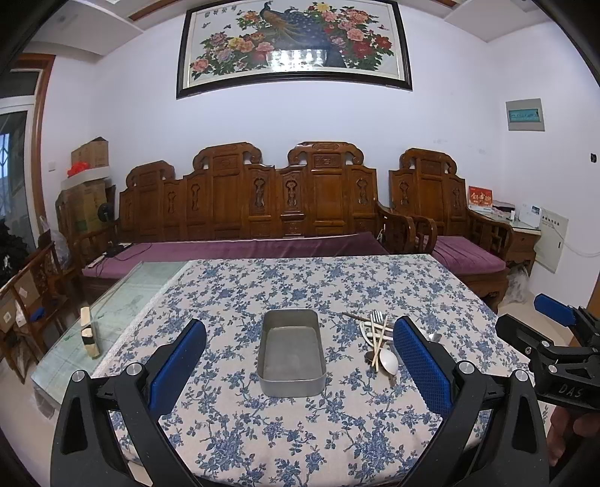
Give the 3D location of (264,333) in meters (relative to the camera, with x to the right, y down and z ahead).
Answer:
(-0.078, 0.177, 0.492)

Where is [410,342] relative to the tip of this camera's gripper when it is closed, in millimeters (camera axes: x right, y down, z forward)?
(52, 6, -38)

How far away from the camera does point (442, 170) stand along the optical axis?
57.17 inches

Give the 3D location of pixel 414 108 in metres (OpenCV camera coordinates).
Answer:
(0.878, -1.114, 1.336)

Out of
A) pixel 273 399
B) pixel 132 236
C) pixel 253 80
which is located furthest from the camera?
pixel 132 236

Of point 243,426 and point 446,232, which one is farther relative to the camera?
point 446,232

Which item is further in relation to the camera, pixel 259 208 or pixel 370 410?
pixel 259 208

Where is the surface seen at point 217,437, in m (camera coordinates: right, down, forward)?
(-0.135, 0.299, 0.271)

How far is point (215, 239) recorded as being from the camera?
1.566m

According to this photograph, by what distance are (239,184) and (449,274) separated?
138.1 cm

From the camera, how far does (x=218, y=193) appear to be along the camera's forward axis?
152.9 cm

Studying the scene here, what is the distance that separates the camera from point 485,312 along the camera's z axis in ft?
1.703

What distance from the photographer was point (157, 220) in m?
1.559

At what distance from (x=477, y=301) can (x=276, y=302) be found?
65.1cm

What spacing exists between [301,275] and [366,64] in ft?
5.324

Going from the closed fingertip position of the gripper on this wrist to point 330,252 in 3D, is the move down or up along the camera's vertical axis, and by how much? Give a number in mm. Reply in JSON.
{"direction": "up", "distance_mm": 47}

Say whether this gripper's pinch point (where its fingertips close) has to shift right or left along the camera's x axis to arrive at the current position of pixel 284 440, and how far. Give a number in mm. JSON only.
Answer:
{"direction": "left", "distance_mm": 23}

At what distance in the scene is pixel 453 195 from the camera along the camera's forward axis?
1.478 meters

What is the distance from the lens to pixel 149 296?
664mm

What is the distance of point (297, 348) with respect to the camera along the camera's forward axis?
47.8 cm

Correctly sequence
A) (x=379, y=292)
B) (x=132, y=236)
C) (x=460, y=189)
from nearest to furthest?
1. (x=379, y=292)
2. (x=460, y=189)
3. (x=132, y=236)

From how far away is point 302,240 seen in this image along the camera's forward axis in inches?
57.52

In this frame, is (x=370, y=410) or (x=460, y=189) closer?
(x=370, y=410)

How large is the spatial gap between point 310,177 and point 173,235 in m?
1.106

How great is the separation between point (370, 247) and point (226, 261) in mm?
819

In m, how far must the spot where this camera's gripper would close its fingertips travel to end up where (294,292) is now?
0.578

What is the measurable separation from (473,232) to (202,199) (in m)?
2.046
